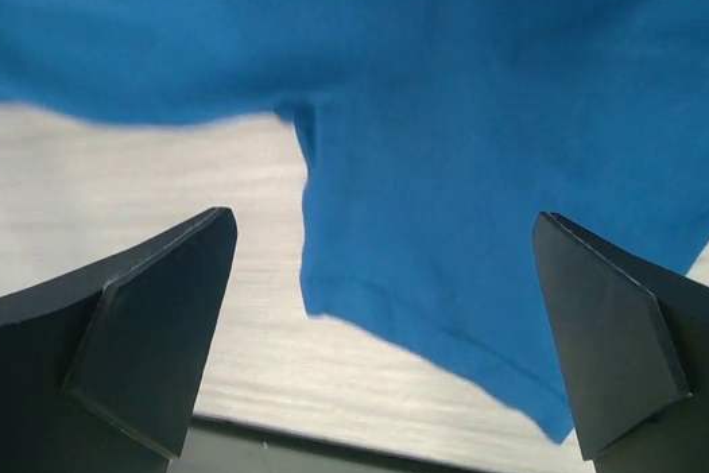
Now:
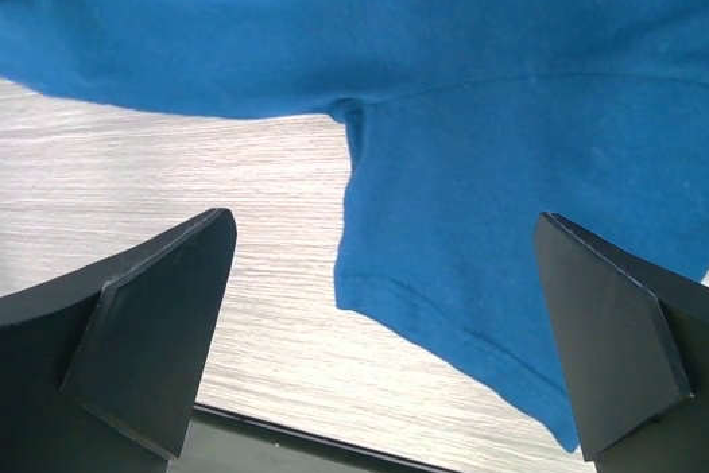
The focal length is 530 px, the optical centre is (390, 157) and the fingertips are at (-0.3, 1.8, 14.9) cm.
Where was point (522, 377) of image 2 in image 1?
[505, 373]
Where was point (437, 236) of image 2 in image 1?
[406, 237]
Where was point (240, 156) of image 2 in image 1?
[186, 164]
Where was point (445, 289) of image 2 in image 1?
[419, 289]
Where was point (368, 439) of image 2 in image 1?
[357, 436]
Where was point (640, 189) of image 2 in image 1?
[621, 180]
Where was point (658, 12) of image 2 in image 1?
out of view
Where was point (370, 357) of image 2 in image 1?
[348, 359]
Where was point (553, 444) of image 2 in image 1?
[540, 434]
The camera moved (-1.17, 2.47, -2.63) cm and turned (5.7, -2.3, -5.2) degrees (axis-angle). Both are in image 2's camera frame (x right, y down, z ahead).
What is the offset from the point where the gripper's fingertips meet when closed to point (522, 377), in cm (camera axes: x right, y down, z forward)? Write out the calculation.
In image 1: (505, 373)
Lens distortion: small
Without the rotation = (505, 373) rotated by (-5.7, 2.3, 5.2) degrees = (510, 451)
Disparity in y = 451 − 377 = 74 px
Pixels from centre = 451 − 157 = 294 px
Depth = (focal length × move down − pixels from centre × move ahead) / disparity = (530 × 2.47 − 294 × (-2.63)) / 74 = (1309.1 − (-773.22)) / 74 = 2082.32 / 74 = 28.1 cm
Right of the camera ≈ 7.1 cm
Down from the camera ≈ 11.8 cm
From the fingertips = (right, down, depth) − fingertips = (7.1, 11.8, 28.1) − (-0.3, 1.8, 14.9) = (7.4, 10.0, 13.2) cm
Between the fingers? no
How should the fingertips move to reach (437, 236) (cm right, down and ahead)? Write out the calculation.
In image 1: (406, 237)
Lens distortion: small
Without the rotation = (406, 237) rotated by (-5.7, 2.3, 5.2) degrees = (418, 294)
Disparity in y = 294 − 236 = 58 px
Pixels from centre = 294 − 157 = 137 px
Depth = (focal length × move down − pixels from centre × move ahead) / disparity = (530 × 2.47 − 137 × (-2.63)) / 58 = (1309.1 − (-360.31)) / 58 = 1669.41 / 58 = 28.8 cm
Right of the camera = (x − centre x) × depth / focal length = (437 − 390) × 28.8 / 530 = 2.6 cm
Down from the camera = (y − centre y) × depth / focal length = (236 − 157) × 28.8 / 530 = 4.3 cm
From the fingertips = (right, down, depth) − fingertips = (2.6, 4.3, 28.8) − (-0.3, 1.8, 14.9) = (2.9, 2.5, 13.9) cm
Between the fingers? no
